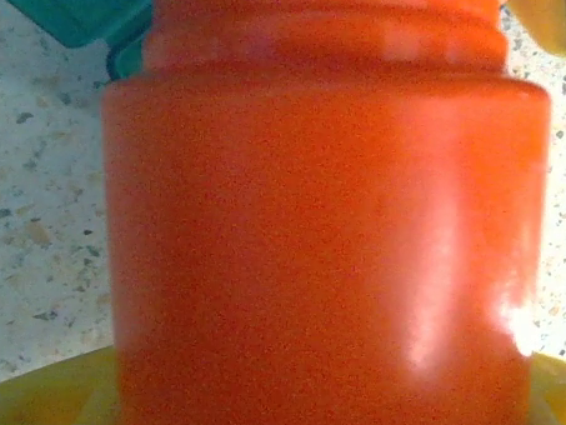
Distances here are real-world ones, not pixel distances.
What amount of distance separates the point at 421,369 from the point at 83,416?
4.4 centimetres

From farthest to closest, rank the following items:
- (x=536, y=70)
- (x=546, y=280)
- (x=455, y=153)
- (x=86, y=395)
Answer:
1. (x=546, y=280)
2. (x=536, y=70)
3. (x=86, y=395)
4. (x=455, y=153)

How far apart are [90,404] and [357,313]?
0.139 feet

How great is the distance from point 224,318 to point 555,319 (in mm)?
140

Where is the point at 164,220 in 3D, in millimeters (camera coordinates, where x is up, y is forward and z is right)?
(-1, 50, -12)

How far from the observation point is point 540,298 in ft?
0.483

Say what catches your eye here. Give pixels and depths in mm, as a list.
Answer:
- orange bottle [322, 248]: 46 mm

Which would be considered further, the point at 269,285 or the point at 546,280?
the point at 546,280

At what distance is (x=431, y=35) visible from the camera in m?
0.047

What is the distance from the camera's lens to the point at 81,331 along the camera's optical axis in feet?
0.361

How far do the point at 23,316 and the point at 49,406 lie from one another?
41 mm

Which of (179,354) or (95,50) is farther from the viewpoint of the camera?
(95,50)

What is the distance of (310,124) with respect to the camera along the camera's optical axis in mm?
44

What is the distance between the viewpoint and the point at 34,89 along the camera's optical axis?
0.093 meters

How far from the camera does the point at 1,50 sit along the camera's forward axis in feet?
0.295

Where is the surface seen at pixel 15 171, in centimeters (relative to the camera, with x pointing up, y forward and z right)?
(0.8, 9.7, -5.2)

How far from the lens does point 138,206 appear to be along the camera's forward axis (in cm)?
5.2

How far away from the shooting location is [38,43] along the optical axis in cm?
9.1
